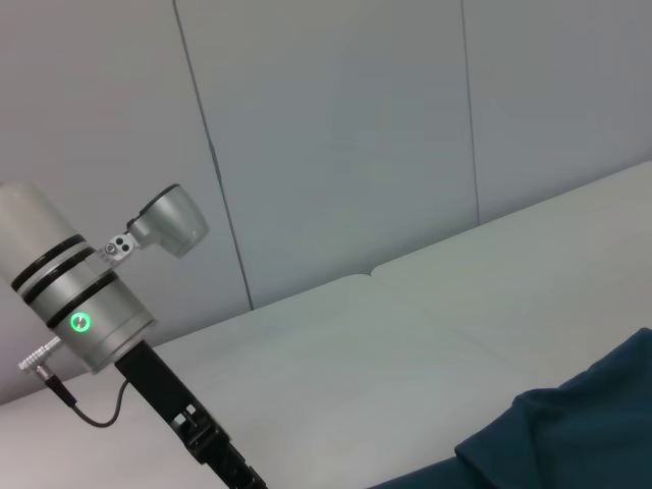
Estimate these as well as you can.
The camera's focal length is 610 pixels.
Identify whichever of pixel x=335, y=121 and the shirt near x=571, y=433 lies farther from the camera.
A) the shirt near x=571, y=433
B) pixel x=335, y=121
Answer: B) pixel x=335, y=121
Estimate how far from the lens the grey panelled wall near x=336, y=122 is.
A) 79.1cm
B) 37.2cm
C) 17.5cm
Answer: A) 79.1cm
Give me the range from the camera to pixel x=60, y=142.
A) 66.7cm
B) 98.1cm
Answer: A) 66.7cm
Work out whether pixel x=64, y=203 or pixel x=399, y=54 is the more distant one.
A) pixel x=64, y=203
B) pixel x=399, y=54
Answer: B) pixel x=399, y=54
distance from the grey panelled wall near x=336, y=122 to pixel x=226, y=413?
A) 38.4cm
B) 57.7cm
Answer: A) 38.4cm
